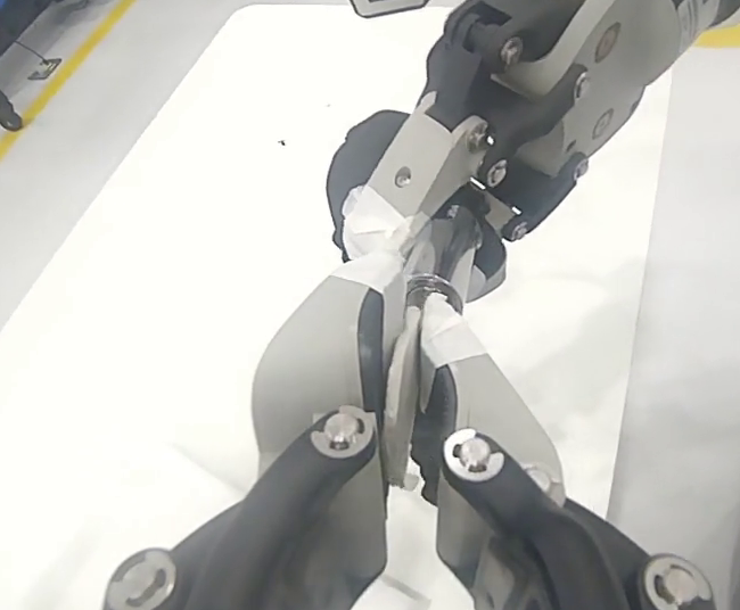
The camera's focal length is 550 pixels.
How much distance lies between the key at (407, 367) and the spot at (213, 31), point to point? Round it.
229 centimetres.
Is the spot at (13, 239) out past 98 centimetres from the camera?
Yes.
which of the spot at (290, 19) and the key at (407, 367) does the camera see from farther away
The spot at (290, 19).
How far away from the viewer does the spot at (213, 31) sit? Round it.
207 centimetres.
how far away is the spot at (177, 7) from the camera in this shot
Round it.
225 centimetres.
